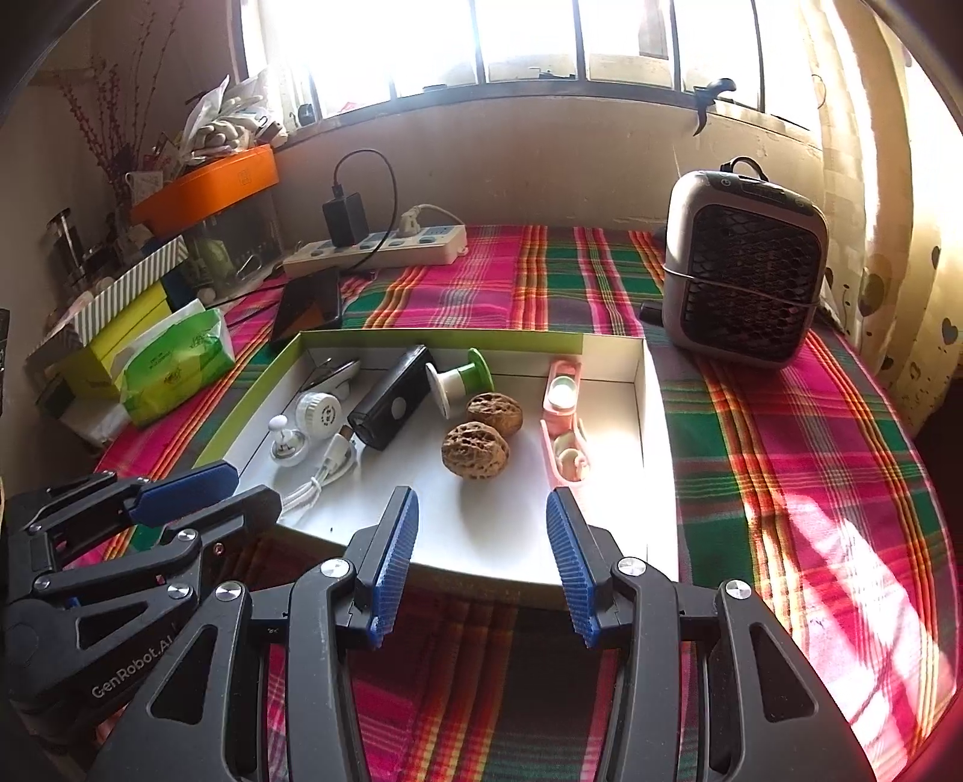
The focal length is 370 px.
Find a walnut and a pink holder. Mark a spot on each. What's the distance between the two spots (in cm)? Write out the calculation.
Walnut: at (473, 449), depth ≈ 16.6 cm
Pink holder: at (566, 455), depth ≈ 17.1 cm
Offset in the image plane ≈ 4.4 cm
Depth offset = 17.1 - 16.6 = 0.5 cm
Total distance = √(offset in the image plane² + depth offset²) = √(4.4² + 0.5²) = 4.4 cm
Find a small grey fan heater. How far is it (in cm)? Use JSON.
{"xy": [747, 242], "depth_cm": 16.5}
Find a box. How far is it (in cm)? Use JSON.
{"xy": [483, 541], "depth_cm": 16.0}
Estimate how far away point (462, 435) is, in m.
0.172
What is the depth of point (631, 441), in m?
0.189
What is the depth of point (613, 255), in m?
0.379
